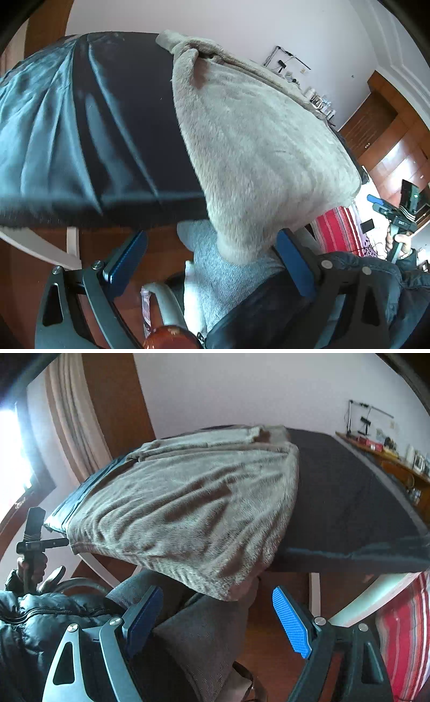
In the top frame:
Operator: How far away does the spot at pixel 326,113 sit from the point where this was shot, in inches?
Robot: 95.1 in
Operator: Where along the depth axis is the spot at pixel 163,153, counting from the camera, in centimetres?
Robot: 10.3 cm
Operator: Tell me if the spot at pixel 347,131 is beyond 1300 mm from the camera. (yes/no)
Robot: yes
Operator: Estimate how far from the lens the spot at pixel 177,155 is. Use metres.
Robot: 0.107 m
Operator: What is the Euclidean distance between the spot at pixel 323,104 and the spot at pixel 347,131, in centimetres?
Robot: 178.3 cm
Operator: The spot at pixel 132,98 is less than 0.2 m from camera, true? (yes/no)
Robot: yes
